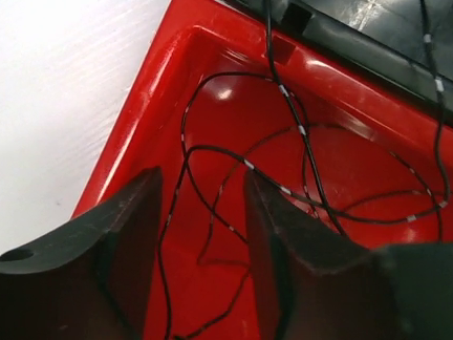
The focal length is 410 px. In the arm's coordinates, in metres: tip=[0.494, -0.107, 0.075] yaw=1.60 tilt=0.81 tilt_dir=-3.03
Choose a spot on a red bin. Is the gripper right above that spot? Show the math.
Red bin: pixel (143, 99)
Spot straight below the gripper: (213, 158)
Error right in the picture ≈ -0.013 m
Error up in the picture ≈ 0.028 m
Picture right, in the arm's axes = (cos(yaw), sin(yaw)) = (cos(1.60), sin(1.60)) = (-0.029, 1.000)
Picture up, in the arm's axes = (-sin(yaw), cos(yaw)) = (-1.000, -0.029)
Move = error right × picture right + error up × picture up = -0.013 × (-0.029, 1.000) + 0.028 × (-1.000, -0.029) = (-0.028, -0.014) m
New position = tip + move = (0.494, -0.107) + (-0.028, -0.014) = (0.466, -0.121) m
Distance to move = √((-0.028)² + (-0.014)²) = 0.031 m
Lined up (within 0.02 m)? 0.031 ≥ 0.02, so no
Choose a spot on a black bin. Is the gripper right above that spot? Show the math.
Black bin: pixel (351, 12)
Spot straight below the gripper: (213, 158)
Error right in the picture ≈ 0.062 m
Error up in the picture ≈ 0.066 m
Picture right, in the arm's axes = (cos(yaw), sin(yaw)) = (cos(1.60), sin(1.60)) = (-0.029, 1.000)
Picture up, in the arm's axes = (-sin(yaw), cos(yaw)) = (-1.000, -0.029)
Move = error right × picture right + error up × picture up = 0.062 × (-0.029, 1.000) + 0.066 × (-1.000, -0.029) = (-0.068, 0.060) m
New position = tip + move = (0.494, -0.107) + (-0.068, 0.060) = (0.426, -0.047) m
Distance to move = √((-0.068)² + 0.060²) = 0.091 m
Lined up (within 0.02 m)? 0.091 ≥ 0.02, so no
